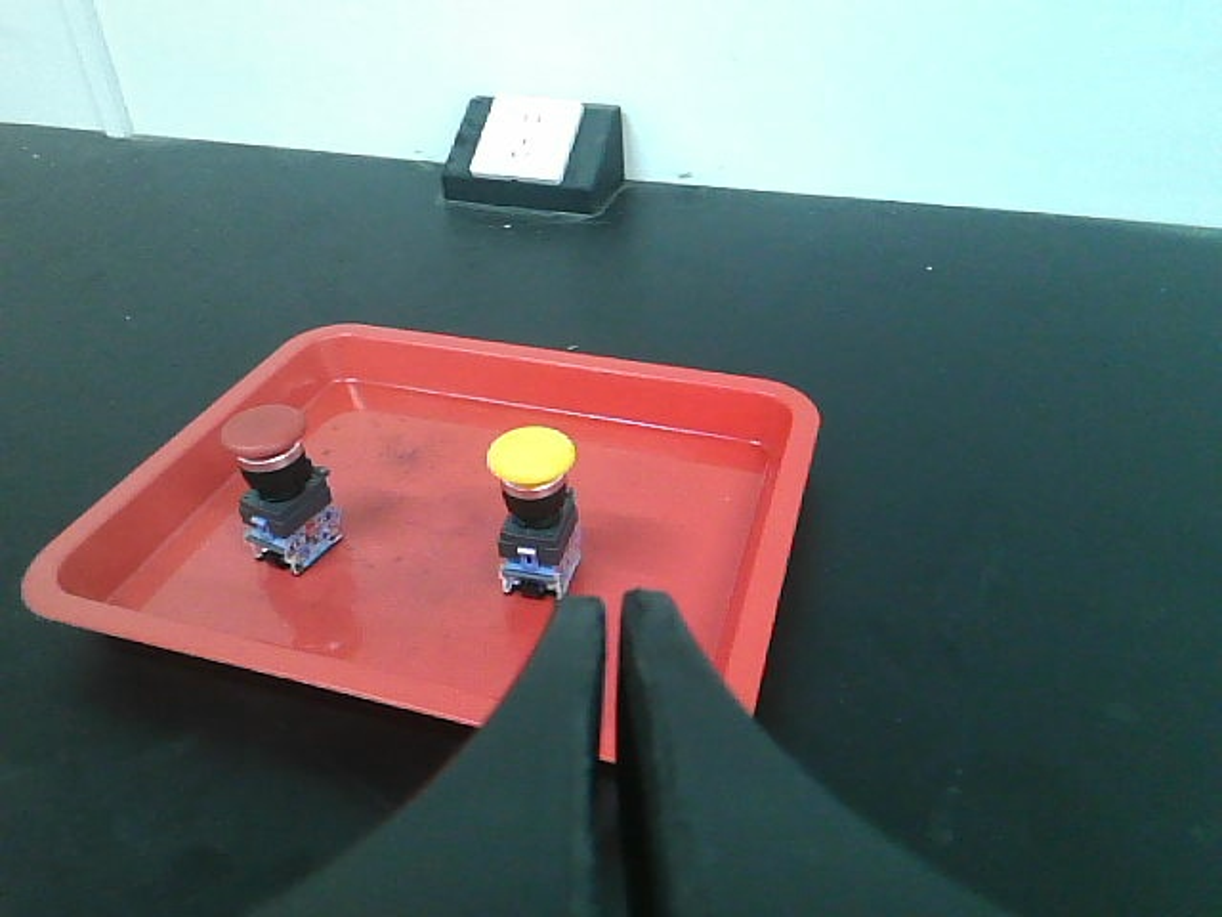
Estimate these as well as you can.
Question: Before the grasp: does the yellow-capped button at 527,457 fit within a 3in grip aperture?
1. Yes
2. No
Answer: 1. Yes

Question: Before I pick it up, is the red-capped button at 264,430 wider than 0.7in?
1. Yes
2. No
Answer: 1. Yes

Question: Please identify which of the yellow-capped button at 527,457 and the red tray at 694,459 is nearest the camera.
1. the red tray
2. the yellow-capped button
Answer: 2. the yellow-capped button

